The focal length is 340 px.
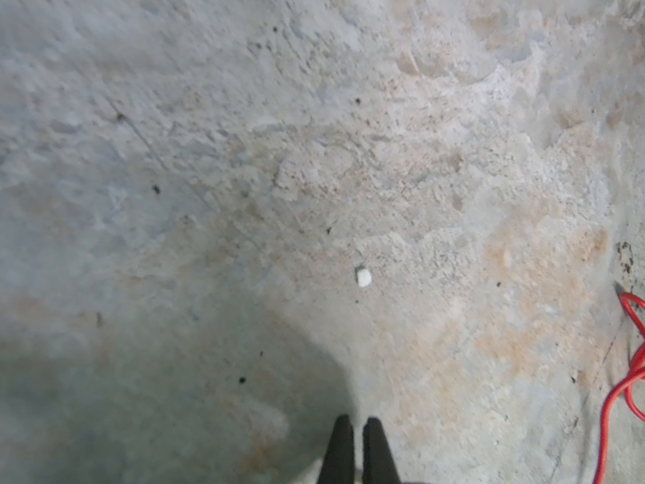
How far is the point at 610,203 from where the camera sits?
0.16m

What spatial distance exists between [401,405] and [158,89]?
10.6cm

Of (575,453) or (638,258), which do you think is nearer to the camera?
(575,453)

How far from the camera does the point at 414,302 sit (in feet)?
0.36

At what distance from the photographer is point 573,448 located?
152mm

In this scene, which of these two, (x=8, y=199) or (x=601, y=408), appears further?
(x=601, y=408)

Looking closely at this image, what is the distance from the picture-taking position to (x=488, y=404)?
0.13 m

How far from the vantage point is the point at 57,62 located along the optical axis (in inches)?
2.85

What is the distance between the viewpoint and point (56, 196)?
0.07m

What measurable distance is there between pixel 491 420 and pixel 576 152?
11.9cm

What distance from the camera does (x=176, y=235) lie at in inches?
3.22

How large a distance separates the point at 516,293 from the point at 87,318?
0.457 ft

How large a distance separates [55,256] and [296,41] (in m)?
0.07

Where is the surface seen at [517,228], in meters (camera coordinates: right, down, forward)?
(0.080, -0.005, 0.133)

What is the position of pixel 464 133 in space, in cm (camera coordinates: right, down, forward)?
(5.1, -3.7, 11.9)

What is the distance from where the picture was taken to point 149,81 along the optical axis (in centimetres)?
7.9

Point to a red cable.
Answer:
[639, 376]

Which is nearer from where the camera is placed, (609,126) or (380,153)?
(380,153)
